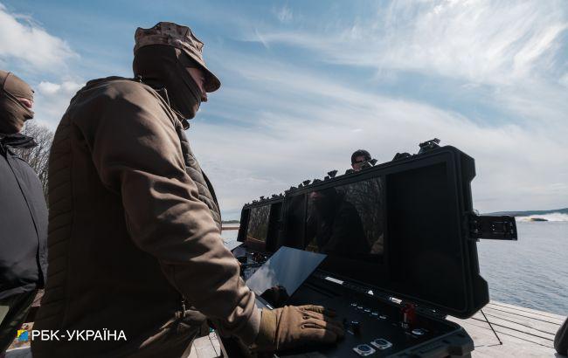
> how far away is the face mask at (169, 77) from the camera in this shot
Approx. 0.921 m.
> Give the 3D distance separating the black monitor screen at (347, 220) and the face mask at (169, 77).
Approx. 0.802 m.
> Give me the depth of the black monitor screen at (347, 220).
Approx. 1.204 m.
